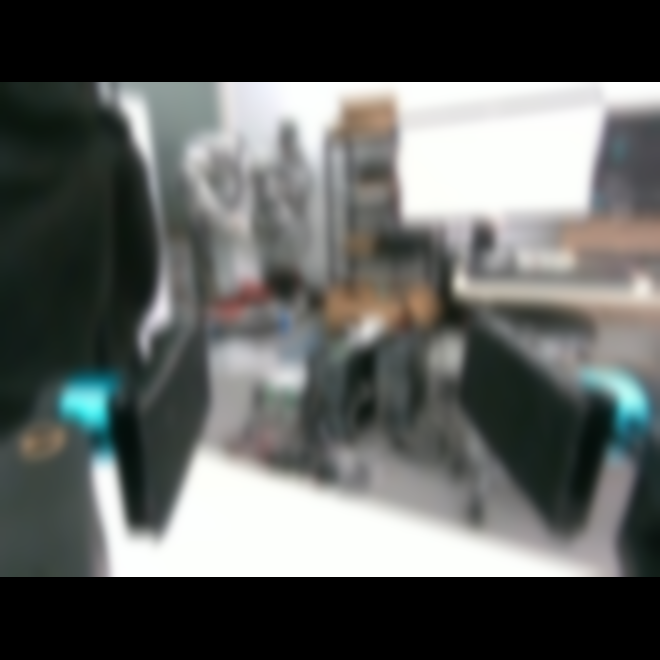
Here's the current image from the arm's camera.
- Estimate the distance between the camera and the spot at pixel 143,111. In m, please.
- approximately 2.15 metres
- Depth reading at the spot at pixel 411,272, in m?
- approximately 3.15 metres
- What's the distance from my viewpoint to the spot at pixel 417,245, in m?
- approximately 2.94 metres
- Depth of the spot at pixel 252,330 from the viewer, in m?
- approximately 3.00 metres
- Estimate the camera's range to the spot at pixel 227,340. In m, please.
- approximately 2.81 metres
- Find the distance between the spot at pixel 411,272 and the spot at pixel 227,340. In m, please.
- approximately 1.33 metres
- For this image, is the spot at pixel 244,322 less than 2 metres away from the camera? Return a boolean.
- false
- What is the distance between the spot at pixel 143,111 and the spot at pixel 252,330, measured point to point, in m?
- approximately 1.45 metres
